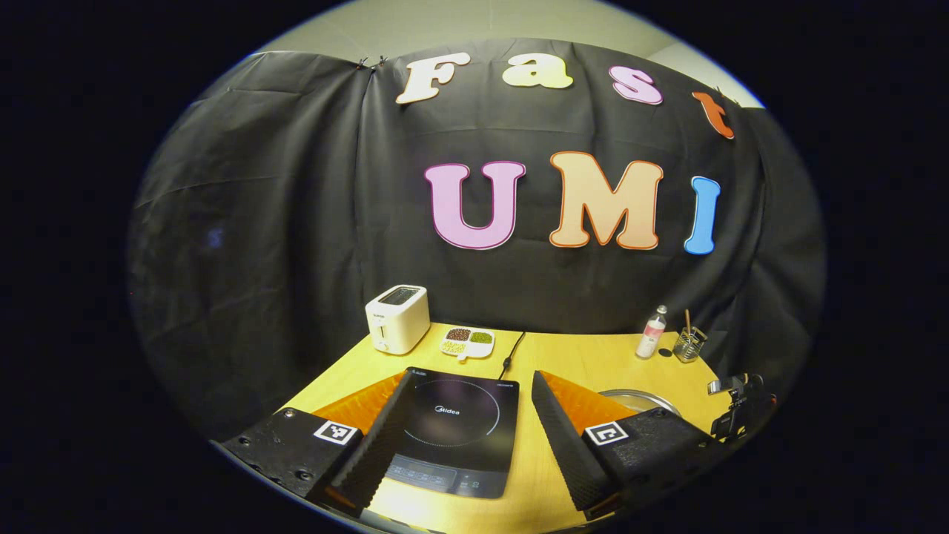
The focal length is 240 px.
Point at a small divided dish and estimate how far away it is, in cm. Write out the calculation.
Pixel: (465, 342)
Edges: (440, 344), (493, 344)
Size in pixels = 493 - 440 = 53 px
Physical size ≈ 14.9 cm
Distance from the camera = focal length · physical size / size in pixels = 240 · 14.9 / 53 = 67.5 cm
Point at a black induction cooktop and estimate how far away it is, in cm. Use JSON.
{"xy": [456, 451], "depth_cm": 26.5}
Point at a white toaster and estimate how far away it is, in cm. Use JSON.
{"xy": [397, 310], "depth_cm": 53.8}
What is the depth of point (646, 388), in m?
0.408
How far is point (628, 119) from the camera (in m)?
0.439
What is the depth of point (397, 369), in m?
0.510
